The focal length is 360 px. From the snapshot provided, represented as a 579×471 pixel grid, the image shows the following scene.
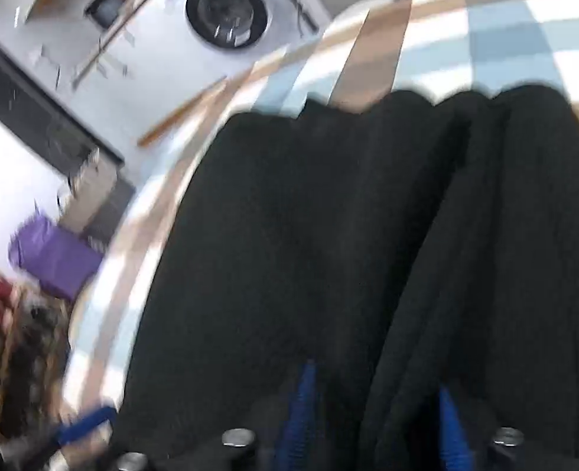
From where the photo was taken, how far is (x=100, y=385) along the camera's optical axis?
30.9cm

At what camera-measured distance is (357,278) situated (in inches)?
5.71

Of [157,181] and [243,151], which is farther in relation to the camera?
[157,181]

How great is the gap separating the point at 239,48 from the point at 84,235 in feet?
4.138

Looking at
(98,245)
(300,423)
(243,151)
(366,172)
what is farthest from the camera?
(98,245)

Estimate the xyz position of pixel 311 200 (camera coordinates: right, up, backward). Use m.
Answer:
(0.013, 0.020, -0.212)

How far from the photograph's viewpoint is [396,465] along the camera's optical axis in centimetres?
9.8

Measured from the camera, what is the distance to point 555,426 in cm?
7.9

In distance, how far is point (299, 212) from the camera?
0.689ft

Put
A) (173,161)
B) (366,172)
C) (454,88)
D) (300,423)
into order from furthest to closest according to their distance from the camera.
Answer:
1. (173,161)
2. (454,88)
3. (366,172)
4. (300,423)

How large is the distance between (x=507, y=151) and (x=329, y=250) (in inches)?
3.97

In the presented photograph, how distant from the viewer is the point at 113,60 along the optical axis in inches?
89.40

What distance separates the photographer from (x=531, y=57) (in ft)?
0.652

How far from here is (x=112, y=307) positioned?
0.375m

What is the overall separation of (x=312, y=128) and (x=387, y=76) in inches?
3.57

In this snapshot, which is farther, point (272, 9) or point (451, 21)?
point (272, 9)

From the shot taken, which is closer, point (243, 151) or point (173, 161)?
point (243, 151)

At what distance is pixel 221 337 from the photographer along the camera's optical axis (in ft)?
0.622

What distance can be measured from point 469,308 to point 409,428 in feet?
0.157

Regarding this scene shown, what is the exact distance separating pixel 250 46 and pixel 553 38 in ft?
6.340

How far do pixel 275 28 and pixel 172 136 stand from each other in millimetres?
1533

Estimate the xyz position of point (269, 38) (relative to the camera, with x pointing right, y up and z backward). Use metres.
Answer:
(-0.164, 1.104, -1.836)

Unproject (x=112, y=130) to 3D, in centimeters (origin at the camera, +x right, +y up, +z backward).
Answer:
(-161.4, 95.5, -289.4)
